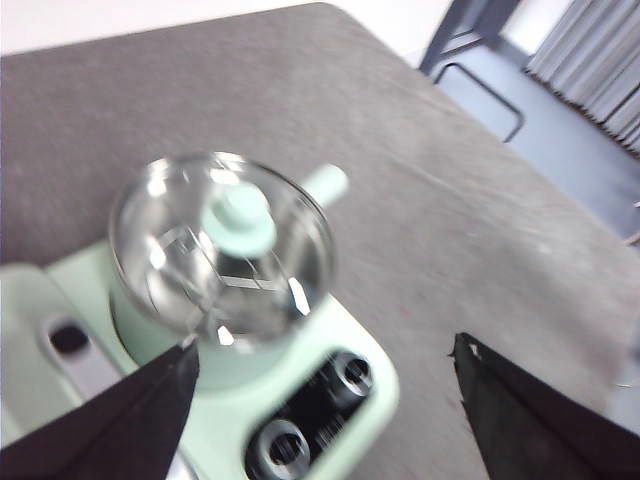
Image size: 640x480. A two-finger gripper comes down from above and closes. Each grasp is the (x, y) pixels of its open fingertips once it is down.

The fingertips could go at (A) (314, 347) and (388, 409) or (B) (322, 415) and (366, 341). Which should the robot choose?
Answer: B

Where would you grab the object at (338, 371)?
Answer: [[331, 420], [361, 339]]

